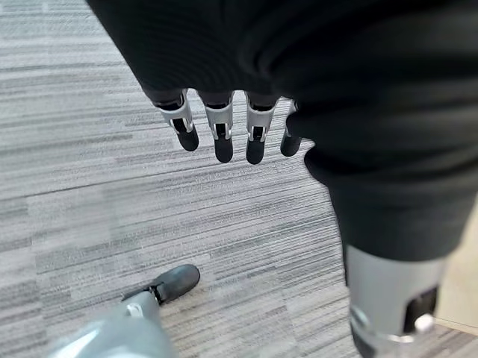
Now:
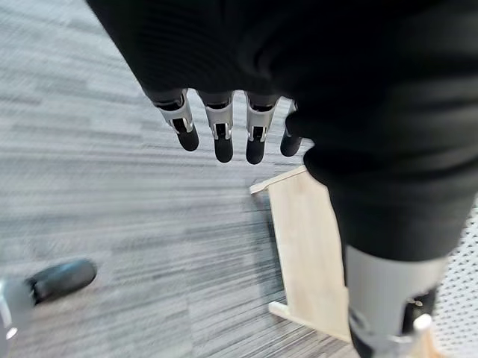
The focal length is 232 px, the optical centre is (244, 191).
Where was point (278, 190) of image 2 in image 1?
hidden
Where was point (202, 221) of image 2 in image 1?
[283, 217]
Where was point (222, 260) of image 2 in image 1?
[311, 254]
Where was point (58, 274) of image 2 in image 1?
[171, 278]
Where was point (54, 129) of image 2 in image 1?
[146, 154]
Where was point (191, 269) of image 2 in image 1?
[282, 266]
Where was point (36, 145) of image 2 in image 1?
[136, 170]
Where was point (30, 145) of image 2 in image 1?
[132, 171]
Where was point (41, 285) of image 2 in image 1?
[160, 288]
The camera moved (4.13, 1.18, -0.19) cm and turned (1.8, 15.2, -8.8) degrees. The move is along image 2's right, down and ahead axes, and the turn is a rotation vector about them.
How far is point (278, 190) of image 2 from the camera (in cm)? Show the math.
Same point in image 1: hidden, so can't triangulate
Estimated depth ≈ 67.9 cm
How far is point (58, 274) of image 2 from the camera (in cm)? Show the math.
Same point in image 1: (171, 278)
Lens distortion: small
Corrected for the turn = (171, 278) rotated by (-1.8, -15.2, 8.8) degrees = (78, 280)
Disparity in x = 78 - 58 = 20 px
Pixels from centre = 78 - 244 = -166 px
Depth = (focal length · move right - pixels from centre · move ahead) / disparity = (232 · 4.13 - (-166) · (-0.19)) / 20 = (958.16 - 31.54) / 20 = 926.62 / 20 = 46.3 cm
